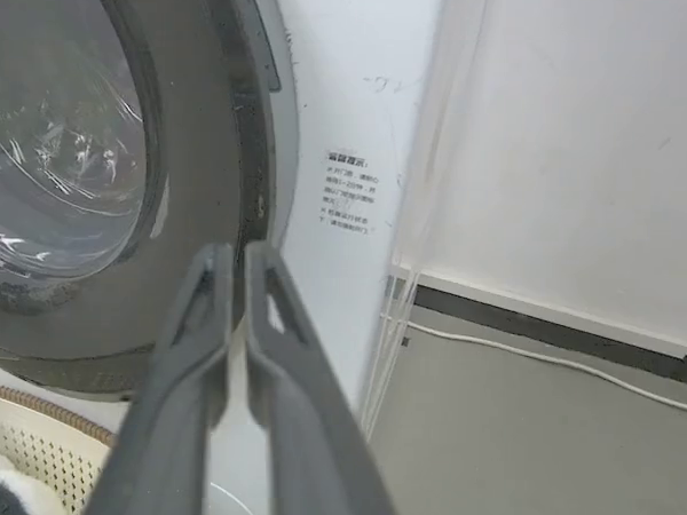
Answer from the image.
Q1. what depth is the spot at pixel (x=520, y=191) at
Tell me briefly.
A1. Depth: 854 mm.

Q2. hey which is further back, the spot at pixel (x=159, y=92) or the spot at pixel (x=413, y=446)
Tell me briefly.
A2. Probably the spot at pixel (x=413, y=446).

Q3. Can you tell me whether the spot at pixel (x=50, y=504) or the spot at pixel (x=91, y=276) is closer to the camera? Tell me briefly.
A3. The spot at pixel (x=91, y=276), by the look of it.

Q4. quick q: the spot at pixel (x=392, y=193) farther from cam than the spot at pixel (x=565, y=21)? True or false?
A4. false

